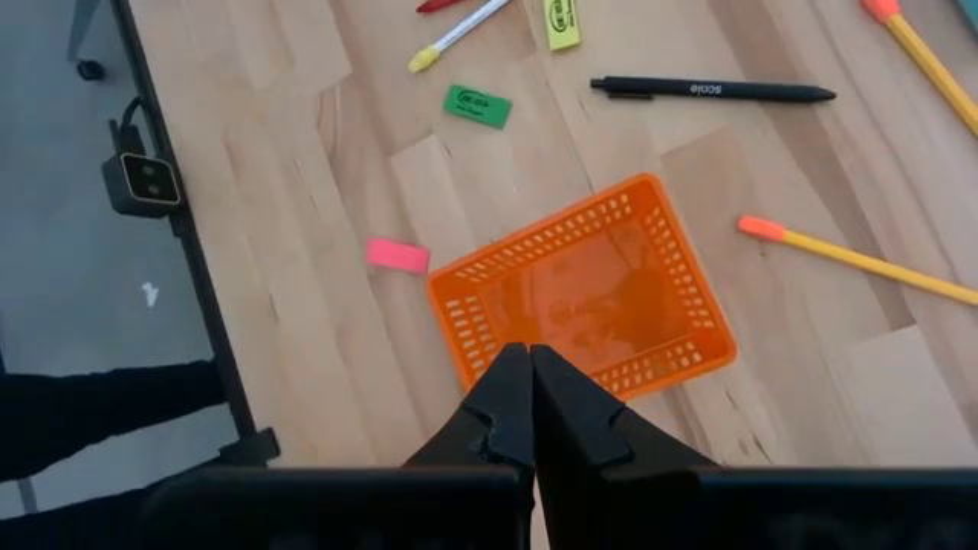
Need to align with the yellow-green eraser @ x=569, y=38: what's my horizontal and vertical correction in centimeters?
=> 4.8 cm right / 9.1 cm up
Describe the move, relative to the hand, that would put the fingertips at the green eraser @ x=469, y=104. Report lengths in centimeters.
=> 2.1 cm left / 4.8 cm up / 28.8 cm forward
Tell me how far the end effector's fingertips are from the orange bin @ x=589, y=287. Report lengths in centimeters.
=> about 23.8 cm
How far does the hand need to go straight ahead to be even with the yellow-green eraser @ x=569, y=38 in centimeters?
=> about 28.1 cm
